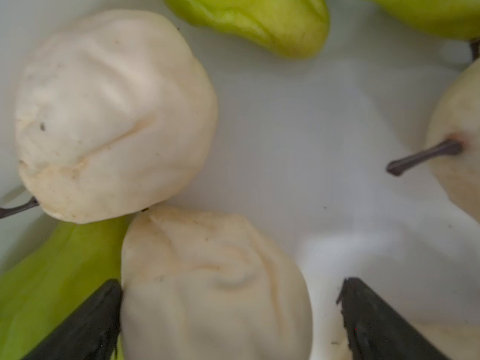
<question>From the tips of the fingers, how far is it to the cream pear at (212, 291)? Give it in millimetres.</question>
<answer>20 mm.</answer>
